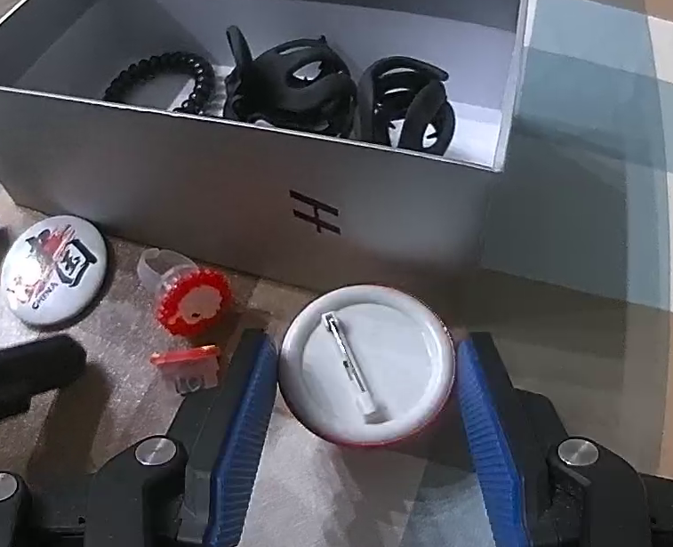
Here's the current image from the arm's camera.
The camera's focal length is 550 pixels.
1. Does the grey open box at (141,172) fall at a range of less than 6 centimeters from the camera?
No.
2. 33 centimeters: is the spot at (352,257) farther than that from the camera?
No.
3. The spot at (123,133) and the spot at (577,293): which one is nearer to the camera?
spot at (123,133)
4. Please compare the spot at (199,101) and the spot at (454,437) and say which is nearer to the camera.
spot at (454,437)
5. How far do you reckon the grey open box at (141,172) is from the spot at (199,101)? Measure in cm.
7.6
6. I'd like the distance from the camera to the spot at (415,357). Measure in cm.
12.6
